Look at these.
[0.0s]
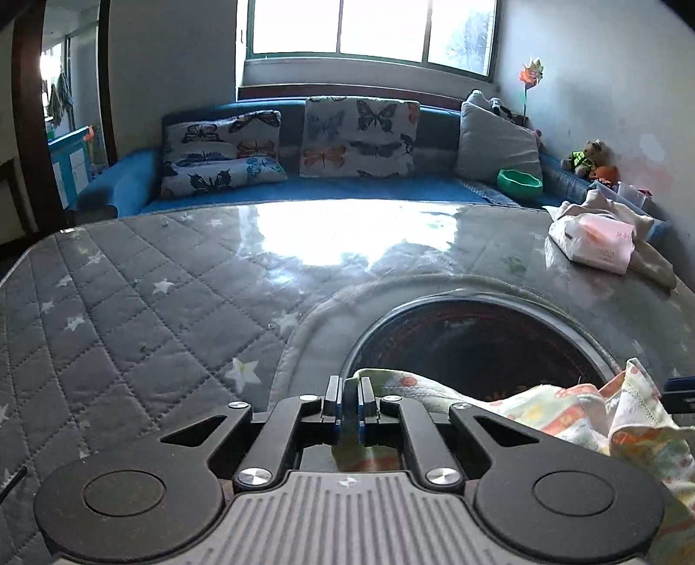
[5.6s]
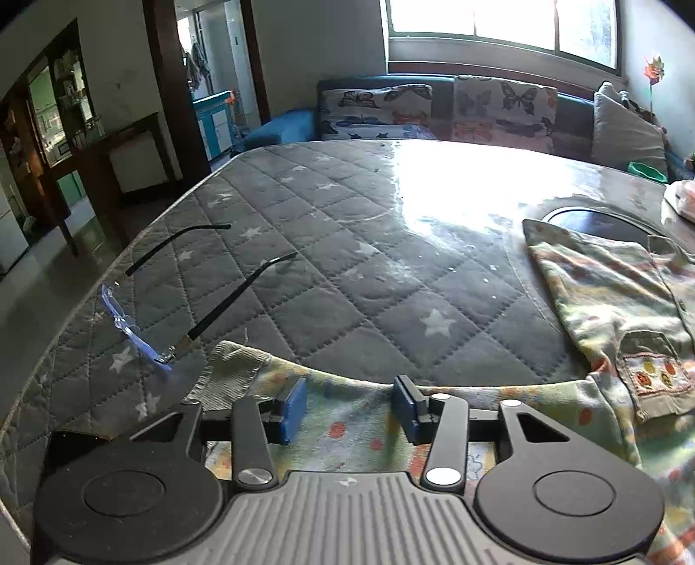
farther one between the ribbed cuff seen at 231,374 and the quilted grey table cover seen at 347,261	The quilted grey table cover
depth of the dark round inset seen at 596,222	293 mm
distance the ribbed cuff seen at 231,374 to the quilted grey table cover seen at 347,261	132 mm
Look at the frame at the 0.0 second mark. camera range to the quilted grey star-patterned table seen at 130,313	238 mm
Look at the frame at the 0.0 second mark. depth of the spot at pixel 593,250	350 mm
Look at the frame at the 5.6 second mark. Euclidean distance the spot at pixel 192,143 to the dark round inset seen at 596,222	2708 mm
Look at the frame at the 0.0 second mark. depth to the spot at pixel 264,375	207 mm
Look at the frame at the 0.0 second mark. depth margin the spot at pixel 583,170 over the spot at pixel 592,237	1082 mm
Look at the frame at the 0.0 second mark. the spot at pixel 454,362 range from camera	231 mm
